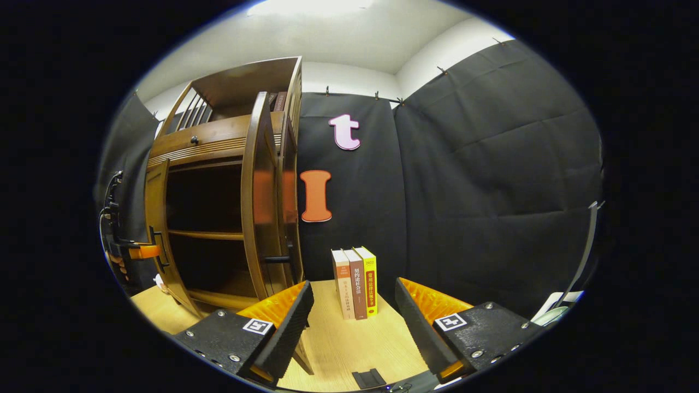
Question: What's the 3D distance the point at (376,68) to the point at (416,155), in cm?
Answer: 216.3

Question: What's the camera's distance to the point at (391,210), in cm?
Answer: 103.4

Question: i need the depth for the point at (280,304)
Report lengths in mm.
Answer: 96

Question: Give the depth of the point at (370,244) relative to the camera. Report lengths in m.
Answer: 0.995

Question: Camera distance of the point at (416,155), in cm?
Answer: 101.1

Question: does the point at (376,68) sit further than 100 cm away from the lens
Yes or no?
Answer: yes

